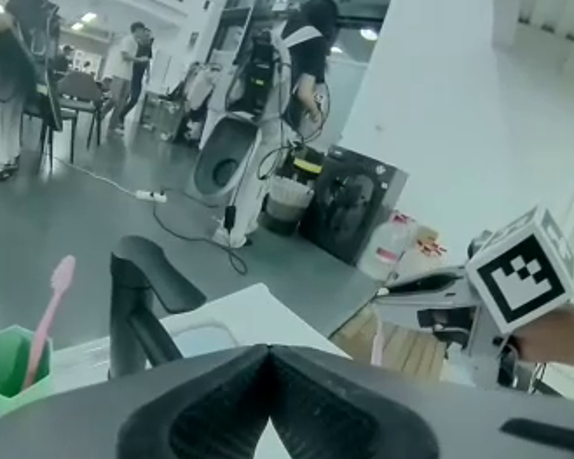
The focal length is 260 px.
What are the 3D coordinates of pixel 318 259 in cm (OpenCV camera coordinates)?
(24.1, 22.7, 200.8)

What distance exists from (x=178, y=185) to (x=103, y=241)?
1224 millimetres

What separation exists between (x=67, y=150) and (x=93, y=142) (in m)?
0.545

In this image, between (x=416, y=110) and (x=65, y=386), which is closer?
(x=65, y=386)

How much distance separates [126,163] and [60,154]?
64.1 cm

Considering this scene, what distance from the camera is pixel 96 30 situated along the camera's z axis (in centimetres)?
420.3

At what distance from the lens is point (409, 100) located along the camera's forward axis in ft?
7.763

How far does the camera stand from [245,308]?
441 mm

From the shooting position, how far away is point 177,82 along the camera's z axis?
443.6cm

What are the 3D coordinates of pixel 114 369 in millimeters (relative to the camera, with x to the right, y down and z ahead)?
(-175, 148, 222)

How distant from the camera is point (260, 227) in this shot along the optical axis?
2.138 metres

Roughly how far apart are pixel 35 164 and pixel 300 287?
2.160 metres

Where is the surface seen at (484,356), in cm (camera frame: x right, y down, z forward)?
(17.1, 11.0, 18.9)

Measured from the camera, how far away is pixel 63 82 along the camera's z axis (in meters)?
1.718

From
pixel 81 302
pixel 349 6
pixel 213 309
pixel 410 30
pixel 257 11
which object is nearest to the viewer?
pixel 213 309

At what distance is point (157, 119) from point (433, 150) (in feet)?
14.404

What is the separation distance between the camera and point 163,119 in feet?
13.542

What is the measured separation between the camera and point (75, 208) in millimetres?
1265

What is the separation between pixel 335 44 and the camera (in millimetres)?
3047

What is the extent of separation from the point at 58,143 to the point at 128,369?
2953 mm

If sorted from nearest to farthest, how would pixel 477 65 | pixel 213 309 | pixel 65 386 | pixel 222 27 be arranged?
pixel 65 386 < pixel 213 309 < pixel 477 65 < pixel 222 27

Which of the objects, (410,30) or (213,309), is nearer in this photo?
(213,309)

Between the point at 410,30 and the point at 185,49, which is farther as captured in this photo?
the point at 185,49
